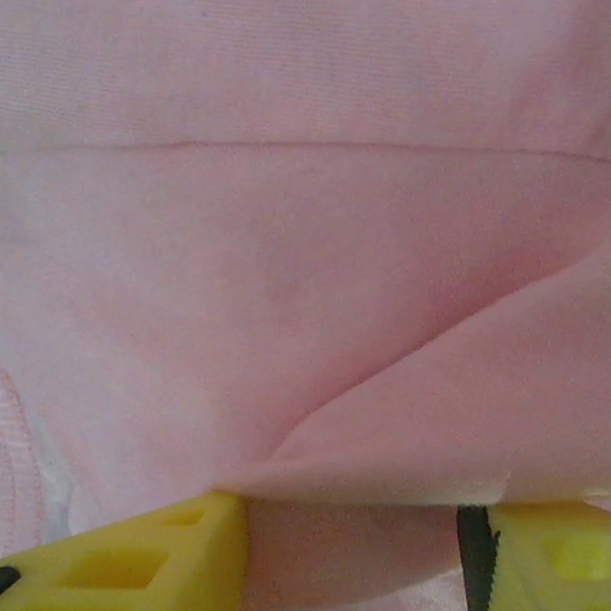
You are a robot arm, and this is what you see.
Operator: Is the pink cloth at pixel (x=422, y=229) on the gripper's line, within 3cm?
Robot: No.
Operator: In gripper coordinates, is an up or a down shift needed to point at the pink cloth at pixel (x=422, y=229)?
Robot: Up.
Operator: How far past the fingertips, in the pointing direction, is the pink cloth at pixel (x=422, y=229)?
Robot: 2cm.
